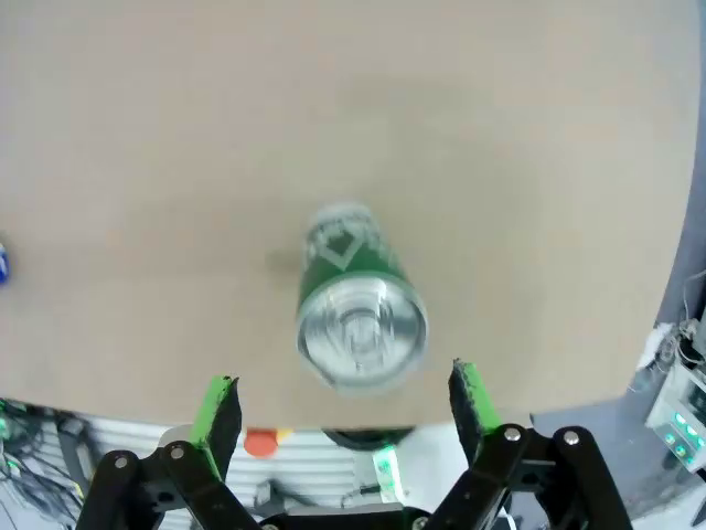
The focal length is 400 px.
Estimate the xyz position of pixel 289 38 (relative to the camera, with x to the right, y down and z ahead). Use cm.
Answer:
(-4.0, -15.1, 22.2)

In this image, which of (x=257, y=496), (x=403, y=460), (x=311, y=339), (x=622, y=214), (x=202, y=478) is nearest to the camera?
(x=202, y=478)

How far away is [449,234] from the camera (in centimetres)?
28.2

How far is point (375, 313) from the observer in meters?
0.15

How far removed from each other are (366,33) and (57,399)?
1.402ft

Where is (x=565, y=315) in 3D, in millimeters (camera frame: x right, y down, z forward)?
(192, 37, 320)

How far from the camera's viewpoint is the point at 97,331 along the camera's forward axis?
0.29m

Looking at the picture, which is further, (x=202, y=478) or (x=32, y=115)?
(x=32, y=115)

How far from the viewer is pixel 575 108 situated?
0.25 meters

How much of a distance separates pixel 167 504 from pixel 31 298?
0.30 m

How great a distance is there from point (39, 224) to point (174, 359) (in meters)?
0.16

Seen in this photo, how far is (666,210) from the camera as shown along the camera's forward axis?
0.29m

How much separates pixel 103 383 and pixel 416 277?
29.5 centimetres

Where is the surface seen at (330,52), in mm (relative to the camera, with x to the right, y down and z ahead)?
(-14, -142, 228)

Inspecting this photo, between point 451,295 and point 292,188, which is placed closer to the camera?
point 292,188

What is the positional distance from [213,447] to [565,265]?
30.1 centimetres

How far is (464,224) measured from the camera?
28.0cm

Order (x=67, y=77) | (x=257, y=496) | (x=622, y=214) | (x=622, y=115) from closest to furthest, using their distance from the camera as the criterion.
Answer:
(x=67, y=77) → (x=622, y=115) → (x=622, y=214) → (x=257, y=496)

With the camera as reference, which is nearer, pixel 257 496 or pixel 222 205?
pixel 222 205

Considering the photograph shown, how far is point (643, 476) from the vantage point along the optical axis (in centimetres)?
200.1

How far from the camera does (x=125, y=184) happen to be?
24.6 centimetres

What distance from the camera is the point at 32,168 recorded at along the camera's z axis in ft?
0.76

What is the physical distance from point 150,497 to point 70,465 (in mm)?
607
